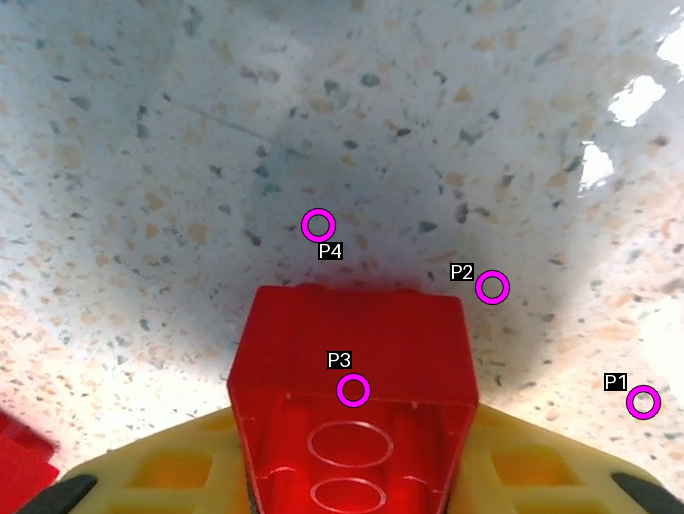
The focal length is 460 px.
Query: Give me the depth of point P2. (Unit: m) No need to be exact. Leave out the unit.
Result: 0.08
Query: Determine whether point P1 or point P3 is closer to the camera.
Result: point P3
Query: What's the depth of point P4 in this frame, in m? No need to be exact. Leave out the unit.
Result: 0.08
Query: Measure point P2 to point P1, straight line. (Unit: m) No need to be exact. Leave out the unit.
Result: 0.04
